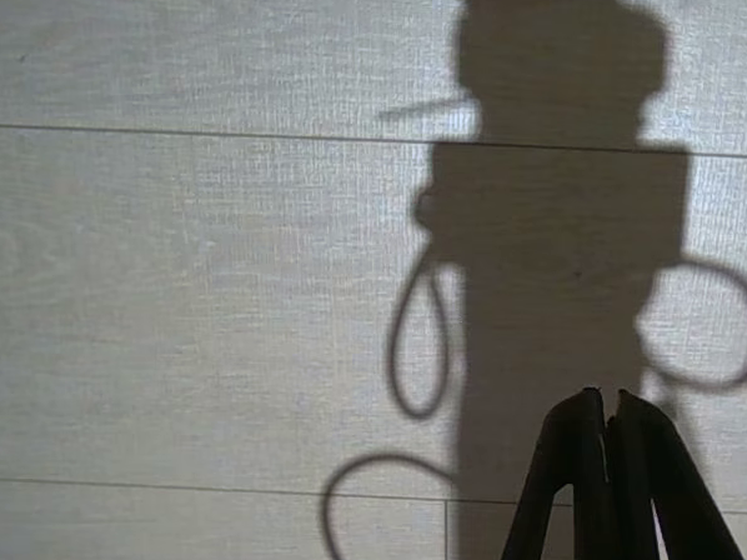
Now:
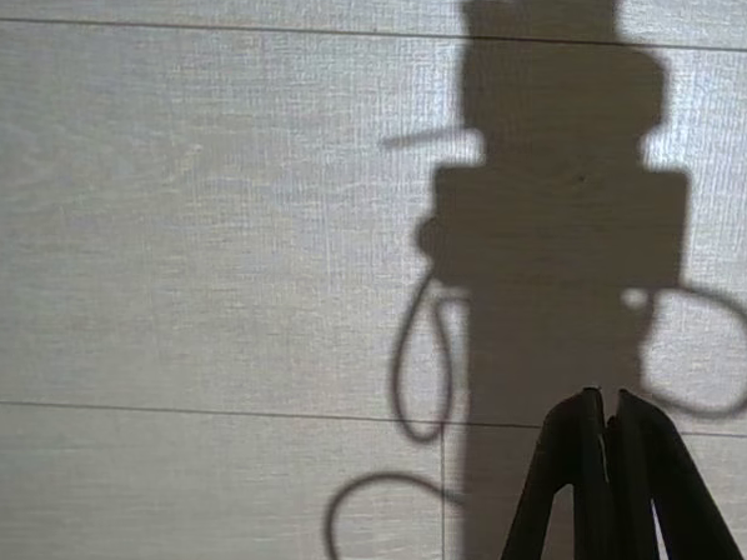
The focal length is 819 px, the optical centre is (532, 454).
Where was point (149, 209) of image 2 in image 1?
[162, 302]
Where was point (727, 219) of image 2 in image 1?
[720, 311]
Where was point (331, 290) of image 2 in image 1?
[338, 377]
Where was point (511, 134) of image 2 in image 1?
[512, 233]
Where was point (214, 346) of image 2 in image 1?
[225, 429]
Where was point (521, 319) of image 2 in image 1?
[522, 404]
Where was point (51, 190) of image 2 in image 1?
[69, 284]
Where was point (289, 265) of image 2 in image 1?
[297, 354]
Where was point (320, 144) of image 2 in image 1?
[328, 242]
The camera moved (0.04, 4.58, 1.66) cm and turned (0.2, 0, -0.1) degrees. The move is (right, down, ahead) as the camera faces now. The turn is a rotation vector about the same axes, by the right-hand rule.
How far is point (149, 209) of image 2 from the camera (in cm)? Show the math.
Match in image 1: (162, 302)
Lens distortion: small
Corrected for the turn = (162, 302) rotated by (-0.2, 0, 0.1) degrees = (163, 304)
Parallax in y = 304 − 209 = 95 px
Pixels from centre = 304 − 454 = -150 px
Depth = (focal length × move down − pixels from centre × move ahead) / parallax = (819 × 4.58 − (-150) × 1.66) / 95 = (3751.02 − (-249)) / 95 = 4000.02 / 95 = 42.1 cm
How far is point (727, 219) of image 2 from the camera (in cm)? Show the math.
Match in image 1: (720, 311)
Lens distortion: small
Corrected for the turn = (720, 311) rotated by (-0.2, 0, 0.1) degrees = (720, 314)
Parallax in y = 314 − 219 = 95 px
Pixels from centre = 314 − 454 = -140 px
Depth = (focal length × move down − pixels from centre × move ahead) / parallax = (819 × 4.58 − (-140) × 1.66) / 95 = (3751.02 − (-232.4)) / 95 = 3983.42 / 95 = 41.9 cm
